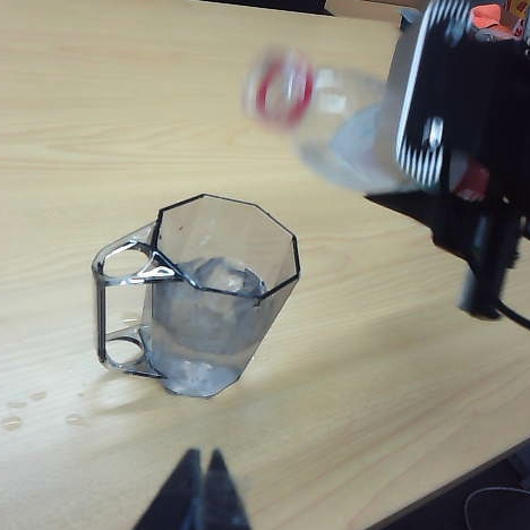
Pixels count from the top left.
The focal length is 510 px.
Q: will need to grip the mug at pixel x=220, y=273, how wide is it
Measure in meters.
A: ~0.097 meters
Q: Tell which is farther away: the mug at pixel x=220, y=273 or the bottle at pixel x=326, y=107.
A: The mug
